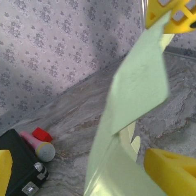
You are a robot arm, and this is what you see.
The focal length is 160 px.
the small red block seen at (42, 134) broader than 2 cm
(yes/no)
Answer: Yes
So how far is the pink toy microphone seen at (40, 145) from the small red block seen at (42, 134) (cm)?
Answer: 6.0 cm
